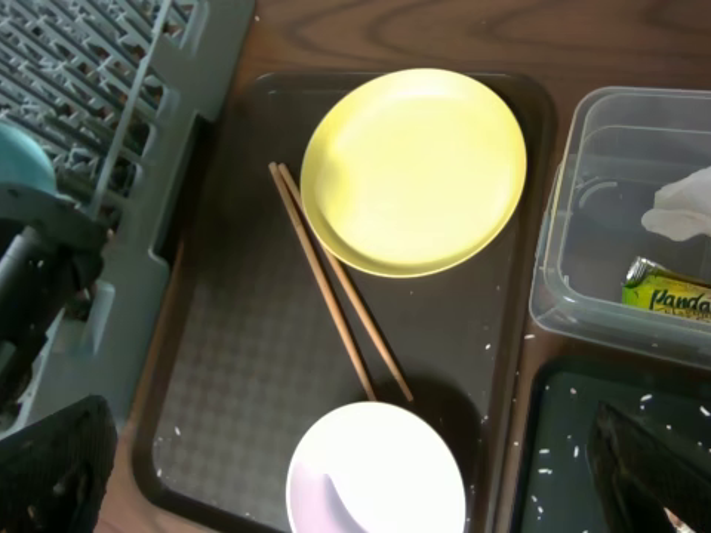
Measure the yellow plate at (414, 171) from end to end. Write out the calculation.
Actual size ≈ 18.4 cm
Edge pixels: (302, 173), (525, 173)
Apparent size = 525 - 302 = 223 px
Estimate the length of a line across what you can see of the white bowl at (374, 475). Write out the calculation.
Actual size ≈ 11.3 cm
Edge pixels: (289, 467), (456, 467)
Apparent size = 456 - 289 = 167 px
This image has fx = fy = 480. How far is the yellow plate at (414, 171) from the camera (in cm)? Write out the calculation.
Depth = focal length × actual size / apparent size = 480 × 18.4 / 223 = 39.6 cm
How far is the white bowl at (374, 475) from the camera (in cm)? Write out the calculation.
Depth = focal length × actual size / apparent size = 480 × 11.3 / 167 = 32.5 cm
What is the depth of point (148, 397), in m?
0.434
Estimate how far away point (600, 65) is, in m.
0.389
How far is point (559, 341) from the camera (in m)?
0.344
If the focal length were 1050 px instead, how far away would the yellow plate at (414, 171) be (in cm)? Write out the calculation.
Depth = focal length × actual size / apparent size = 1050 × 18.4 / 223 = 86.6 cm
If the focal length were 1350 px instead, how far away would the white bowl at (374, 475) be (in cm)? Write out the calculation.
Depth = focal length × actual size / apparent size = 1350 × 11.3 / 167 = 91.3 cm
